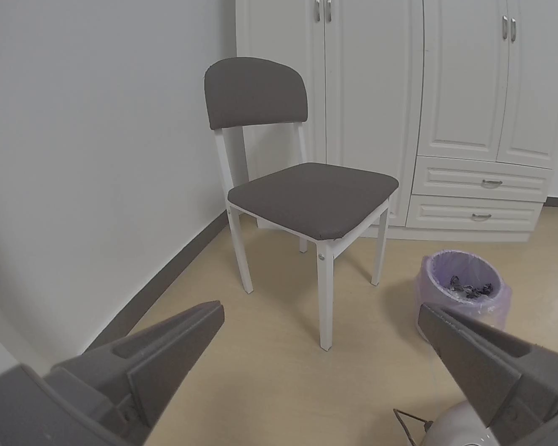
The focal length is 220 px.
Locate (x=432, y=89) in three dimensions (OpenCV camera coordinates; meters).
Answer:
(0.590, -0.525, 0.624)

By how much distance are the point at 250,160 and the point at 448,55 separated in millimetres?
999

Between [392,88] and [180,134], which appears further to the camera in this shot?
[180,134]

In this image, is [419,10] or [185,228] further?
[185,228]

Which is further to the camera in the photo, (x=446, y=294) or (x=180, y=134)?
(x=180, y=134)

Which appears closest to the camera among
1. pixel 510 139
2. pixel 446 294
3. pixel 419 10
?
pixel 446 294

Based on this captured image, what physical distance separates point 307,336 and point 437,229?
32.08 inches

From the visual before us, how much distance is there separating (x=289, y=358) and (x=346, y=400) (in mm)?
201

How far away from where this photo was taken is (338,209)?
442 mm

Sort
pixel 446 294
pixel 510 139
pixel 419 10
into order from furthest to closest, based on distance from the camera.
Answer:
pixel 510 139 > pixel 419 10 > pixel 446 294

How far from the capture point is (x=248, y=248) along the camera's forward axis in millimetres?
1117

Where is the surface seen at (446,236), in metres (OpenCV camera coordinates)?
(0.845, 0.089, 0.916)

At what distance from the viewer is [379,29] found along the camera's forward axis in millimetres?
578

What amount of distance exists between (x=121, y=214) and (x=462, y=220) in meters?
1.45

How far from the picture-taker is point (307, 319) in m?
0.71

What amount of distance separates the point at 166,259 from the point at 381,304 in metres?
0.88

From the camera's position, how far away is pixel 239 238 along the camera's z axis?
728 mm

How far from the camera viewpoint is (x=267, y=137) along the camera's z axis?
95.9 centimetres

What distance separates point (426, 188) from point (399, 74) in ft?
1.69

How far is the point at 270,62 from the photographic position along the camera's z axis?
0.59m

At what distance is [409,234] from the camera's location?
3.230ft

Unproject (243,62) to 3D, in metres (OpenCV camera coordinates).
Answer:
(-0.119, -0.451, 0.528)

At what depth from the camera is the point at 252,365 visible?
23.45 inches
